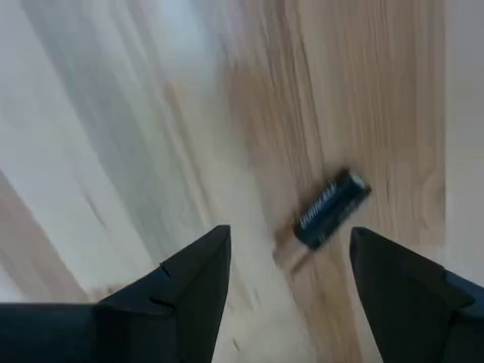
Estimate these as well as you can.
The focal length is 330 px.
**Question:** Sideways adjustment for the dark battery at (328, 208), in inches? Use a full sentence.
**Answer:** The side offset from the fingertips to the dark battery at (328, 208) works out to 0.6 inches to the right.

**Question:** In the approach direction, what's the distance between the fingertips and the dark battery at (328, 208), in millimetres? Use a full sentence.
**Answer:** Depth-wise, along the approach, the dark battery at (328, 208) lies in front of the fingers by 23 millimetres.

